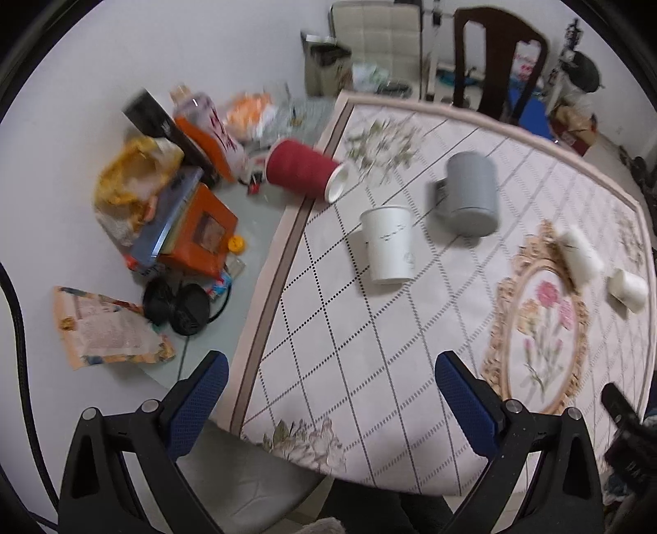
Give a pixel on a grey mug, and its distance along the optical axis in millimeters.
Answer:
(470, 199), 275 millimeters

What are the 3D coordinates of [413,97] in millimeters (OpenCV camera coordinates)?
(361, -782, 838)

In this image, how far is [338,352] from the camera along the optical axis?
326 millimetres

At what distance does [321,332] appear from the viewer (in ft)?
1.107

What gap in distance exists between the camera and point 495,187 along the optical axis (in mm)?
278

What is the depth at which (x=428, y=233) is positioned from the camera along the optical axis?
349 mm

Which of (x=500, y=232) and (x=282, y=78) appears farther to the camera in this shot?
(x=282, y=78)

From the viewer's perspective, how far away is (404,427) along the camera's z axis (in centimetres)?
28.0

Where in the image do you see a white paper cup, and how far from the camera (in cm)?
(390,245), 29.3 cm

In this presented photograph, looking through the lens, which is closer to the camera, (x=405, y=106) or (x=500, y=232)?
(x=500, y=232)

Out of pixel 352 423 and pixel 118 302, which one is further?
pixel 118 302

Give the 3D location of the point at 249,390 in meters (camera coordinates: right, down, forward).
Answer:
(-0.118, 0.164, 0.331)

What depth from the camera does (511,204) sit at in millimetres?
335

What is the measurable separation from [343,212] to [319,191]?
0.176ft

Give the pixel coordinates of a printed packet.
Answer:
(107, 329)

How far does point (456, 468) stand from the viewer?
24.5 centimetres

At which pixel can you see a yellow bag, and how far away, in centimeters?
(132, 181), 28.9 centimeters

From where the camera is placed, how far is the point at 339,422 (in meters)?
0.298

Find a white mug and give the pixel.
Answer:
[628,288]

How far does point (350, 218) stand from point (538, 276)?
0.319 metres

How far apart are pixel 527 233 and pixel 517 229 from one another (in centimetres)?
2.1

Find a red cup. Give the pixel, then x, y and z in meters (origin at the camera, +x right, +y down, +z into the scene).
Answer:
[304, 171], at (-0.037, -0.156, 0.342)

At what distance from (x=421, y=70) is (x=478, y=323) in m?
1.184
